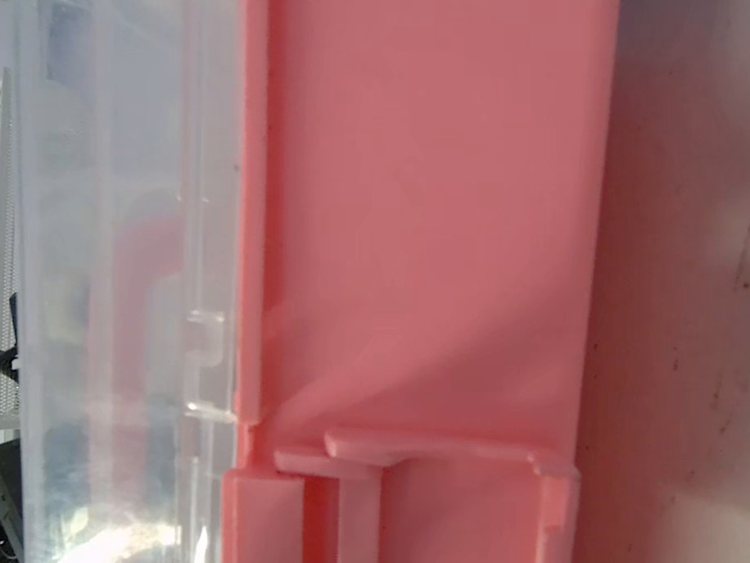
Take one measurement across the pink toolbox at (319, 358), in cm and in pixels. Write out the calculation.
Real span ≈ 10.6 cm
Edges: (23, 358), (583, 358)
Apparent span = 583 − 23 = 560 px
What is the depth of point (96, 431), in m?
0.107
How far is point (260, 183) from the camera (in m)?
0.092
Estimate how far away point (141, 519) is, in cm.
10.8
